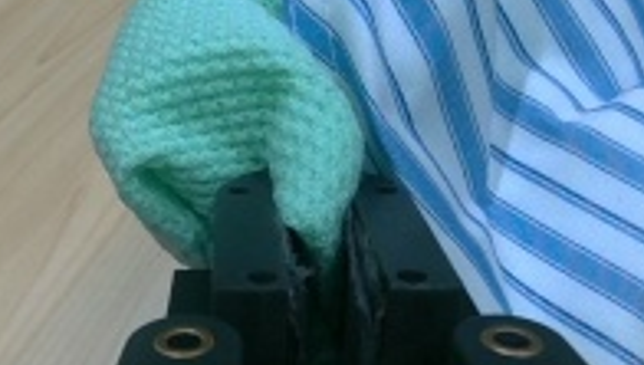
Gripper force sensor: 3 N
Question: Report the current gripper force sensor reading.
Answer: The gripper force sensor reads 3 N.

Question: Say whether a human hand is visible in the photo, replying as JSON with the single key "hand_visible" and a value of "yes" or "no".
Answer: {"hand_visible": "no"}

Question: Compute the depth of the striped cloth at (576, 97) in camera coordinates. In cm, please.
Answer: 13.0 cm.

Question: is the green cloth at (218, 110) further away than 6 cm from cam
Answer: Yes.

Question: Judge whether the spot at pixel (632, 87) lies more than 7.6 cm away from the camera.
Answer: Yes.

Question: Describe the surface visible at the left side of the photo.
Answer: It is a light brown surface with a wood grain look.

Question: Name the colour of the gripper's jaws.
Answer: Black

